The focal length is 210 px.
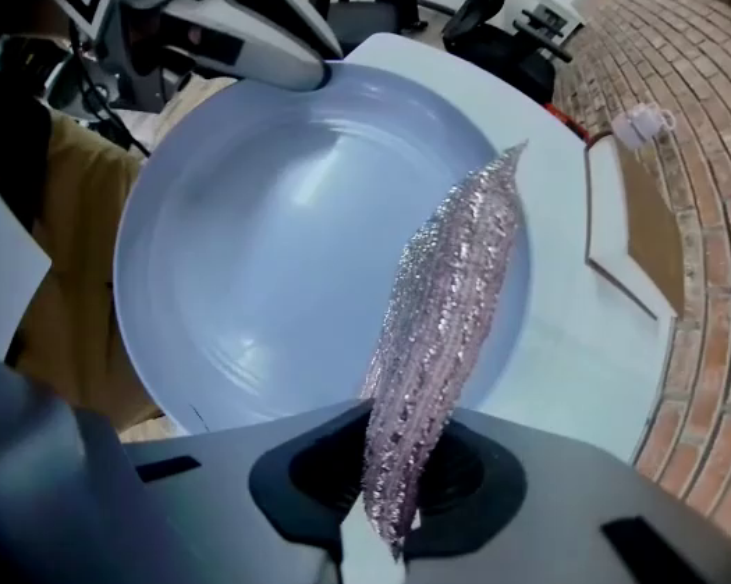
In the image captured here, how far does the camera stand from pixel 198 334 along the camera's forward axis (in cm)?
12.8

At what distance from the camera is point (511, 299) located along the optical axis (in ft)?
0.34

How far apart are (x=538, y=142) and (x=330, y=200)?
0.704 feet

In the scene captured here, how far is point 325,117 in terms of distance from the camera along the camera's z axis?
0.422 ft

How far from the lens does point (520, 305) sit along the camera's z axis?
0.326 ft

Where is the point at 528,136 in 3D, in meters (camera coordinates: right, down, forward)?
(0.156, -0.157, 0.146)

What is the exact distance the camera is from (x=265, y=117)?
0.396 ft

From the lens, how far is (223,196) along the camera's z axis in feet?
0.43

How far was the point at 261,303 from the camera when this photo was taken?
0.431ft

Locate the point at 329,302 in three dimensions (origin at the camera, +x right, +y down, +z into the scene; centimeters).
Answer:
(-2.2, 0.6, 13.1)

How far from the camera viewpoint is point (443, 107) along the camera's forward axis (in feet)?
0.35

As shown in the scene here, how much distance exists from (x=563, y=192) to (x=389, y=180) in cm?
17.5

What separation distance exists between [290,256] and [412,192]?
0.09 m

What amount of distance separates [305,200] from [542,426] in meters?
0.26
